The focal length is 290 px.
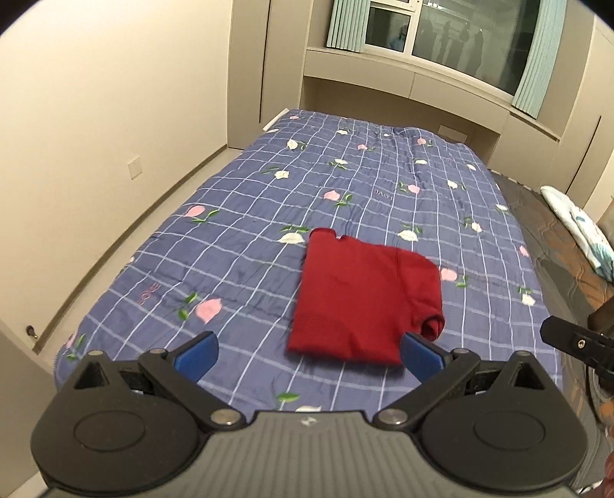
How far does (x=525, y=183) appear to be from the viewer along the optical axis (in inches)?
60.28

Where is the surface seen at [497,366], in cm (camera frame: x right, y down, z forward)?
(6.8, 3.6, 8.3)

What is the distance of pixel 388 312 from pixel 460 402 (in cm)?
38.5

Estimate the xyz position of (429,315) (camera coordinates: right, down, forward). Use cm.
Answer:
(18.6, 7.7, 41.1)

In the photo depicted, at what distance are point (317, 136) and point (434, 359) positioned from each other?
106.1 centimetres

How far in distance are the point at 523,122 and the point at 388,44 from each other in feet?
3.91

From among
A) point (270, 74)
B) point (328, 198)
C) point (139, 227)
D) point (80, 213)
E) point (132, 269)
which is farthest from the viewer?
point (270, 74)

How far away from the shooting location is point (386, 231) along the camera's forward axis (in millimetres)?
662

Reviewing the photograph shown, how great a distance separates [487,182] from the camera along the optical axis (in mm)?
951

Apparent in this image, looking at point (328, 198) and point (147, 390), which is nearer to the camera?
point (147, 390)

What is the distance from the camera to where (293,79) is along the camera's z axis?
5.108 feet

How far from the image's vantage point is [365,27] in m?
1.47

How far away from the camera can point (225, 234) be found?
1.896 ft

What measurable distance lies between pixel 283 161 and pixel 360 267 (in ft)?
1.64

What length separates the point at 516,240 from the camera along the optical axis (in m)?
0.70

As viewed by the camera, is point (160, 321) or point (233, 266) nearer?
point (160, 321)

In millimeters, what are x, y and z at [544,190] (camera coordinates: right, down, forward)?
(1269, -415, 1117)

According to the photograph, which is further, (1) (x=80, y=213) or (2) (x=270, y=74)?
(2) (x=270, y=74)

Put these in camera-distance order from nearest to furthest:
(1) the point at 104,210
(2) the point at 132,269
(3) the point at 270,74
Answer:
(2) the point at 132,269 < (1) the point at 104,210 < (3) the point at 270,74

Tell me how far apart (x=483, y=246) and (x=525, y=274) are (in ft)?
0.48

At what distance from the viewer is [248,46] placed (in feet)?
4.70

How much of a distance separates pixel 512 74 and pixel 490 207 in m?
1.91

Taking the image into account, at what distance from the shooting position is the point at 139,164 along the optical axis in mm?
1181
